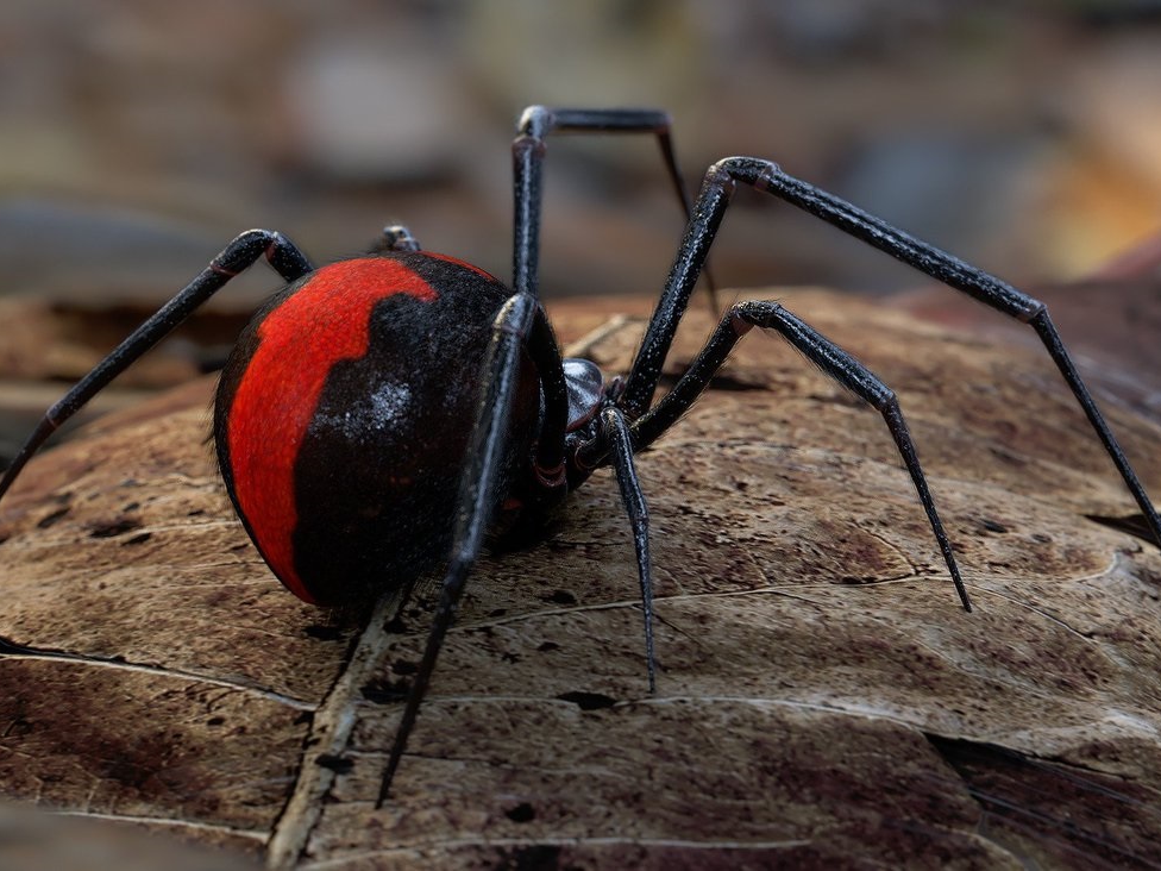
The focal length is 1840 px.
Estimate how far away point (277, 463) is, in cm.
5.0
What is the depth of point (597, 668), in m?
0.048
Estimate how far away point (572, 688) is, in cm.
4.7
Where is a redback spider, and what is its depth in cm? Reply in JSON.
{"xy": [491, 398], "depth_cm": 4.8}
